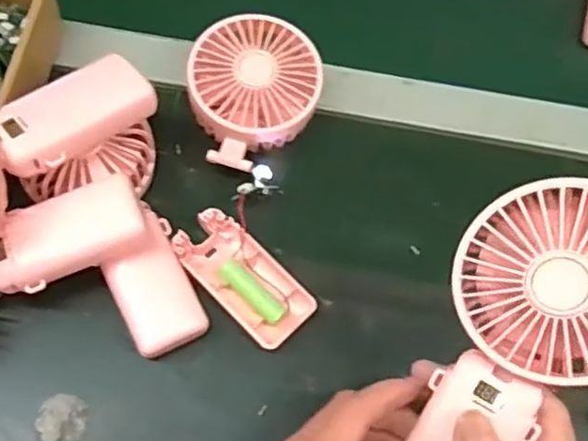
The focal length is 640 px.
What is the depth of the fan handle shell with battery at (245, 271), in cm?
41.0
